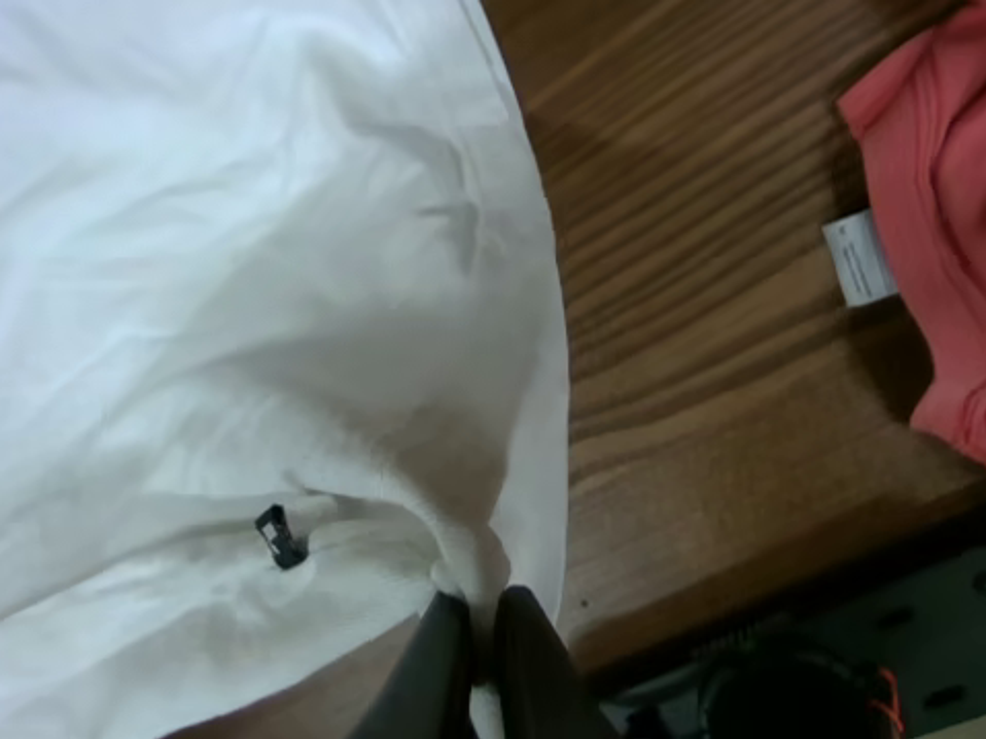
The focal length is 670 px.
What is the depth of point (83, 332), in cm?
29.2
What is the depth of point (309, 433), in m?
0.278
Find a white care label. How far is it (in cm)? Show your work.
Pixel: (865, 276)
Endpoints: (846, 217), (874, 301)
Apparent size = sqrt((874 - 846)^2 + (301 - 217)^2) = 89 px
Real size: about 3.3 cm
Distance = focal length * real size / apparent size = 670 * 3.3 / 89 = 24.8 cm
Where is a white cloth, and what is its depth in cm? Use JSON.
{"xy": [202, 299], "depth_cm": 28.2}
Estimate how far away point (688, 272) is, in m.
0.259
